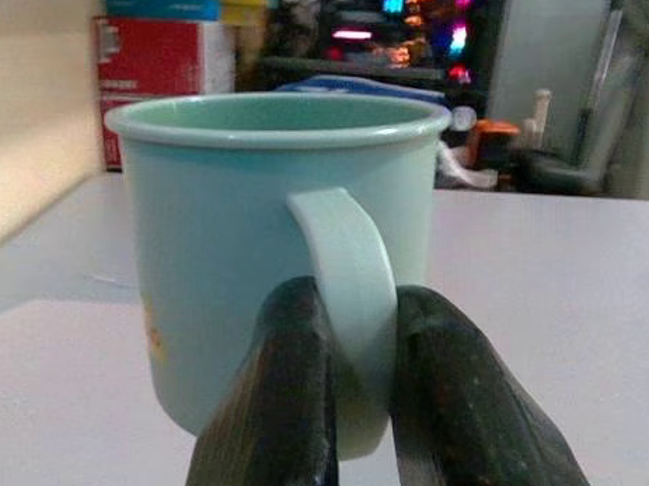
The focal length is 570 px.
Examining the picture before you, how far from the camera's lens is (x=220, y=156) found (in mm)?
107

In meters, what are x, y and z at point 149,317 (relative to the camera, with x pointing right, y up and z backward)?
(-0.044, -0.019, -0.142)

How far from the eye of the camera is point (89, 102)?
0.80 meters

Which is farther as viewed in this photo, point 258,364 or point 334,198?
point 334,198

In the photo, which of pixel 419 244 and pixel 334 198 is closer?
pixel 334 198

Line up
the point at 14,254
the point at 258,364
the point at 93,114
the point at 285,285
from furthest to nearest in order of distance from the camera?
the point at 93,114
the point at 14,254
the point at 285,285
the point at 258,364

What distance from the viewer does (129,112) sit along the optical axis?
14.2 cm

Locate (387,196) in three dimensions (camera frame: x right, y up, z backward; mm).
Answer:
(13, 9, -115)

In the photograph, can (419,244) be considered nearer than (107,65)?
Yes

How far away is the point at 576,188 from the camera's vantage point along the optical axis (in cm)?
88.6

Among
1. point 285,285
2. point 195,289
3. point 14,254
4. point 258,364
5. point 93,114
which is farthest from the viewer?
point 93,114

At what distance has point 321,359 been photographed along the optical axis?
0.230 feet

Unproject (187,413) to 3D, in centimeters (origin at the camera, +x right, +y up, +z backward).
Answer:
(-3.4, -4.3, -13.9)

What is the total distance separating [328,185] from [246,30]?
1.01 metres

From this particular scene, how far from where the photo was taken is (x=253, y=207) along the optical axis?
0.353 feet

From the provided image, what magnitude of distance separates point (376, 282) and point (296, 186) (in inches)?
1.07

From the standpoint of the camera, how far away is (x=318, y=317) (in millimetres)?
81

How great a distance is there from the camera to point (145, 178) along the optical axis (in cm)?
12.2

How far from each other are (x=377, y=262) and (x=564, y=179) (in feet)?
2.88

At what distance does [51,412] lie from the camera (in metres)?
0.31

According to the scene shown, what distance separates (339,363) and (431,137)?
60 mm

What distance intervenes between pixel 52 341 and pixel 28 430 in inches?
3.63

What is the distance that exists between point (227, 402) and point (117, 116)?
8.5cm
